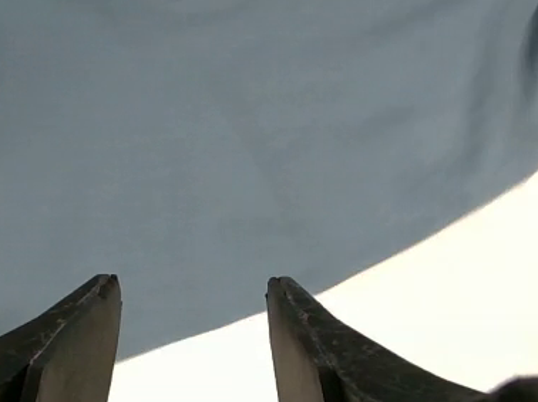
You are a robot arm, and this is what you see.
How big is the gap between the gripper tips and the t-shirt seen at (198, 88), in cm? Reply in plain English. It measures 15.7 cm.
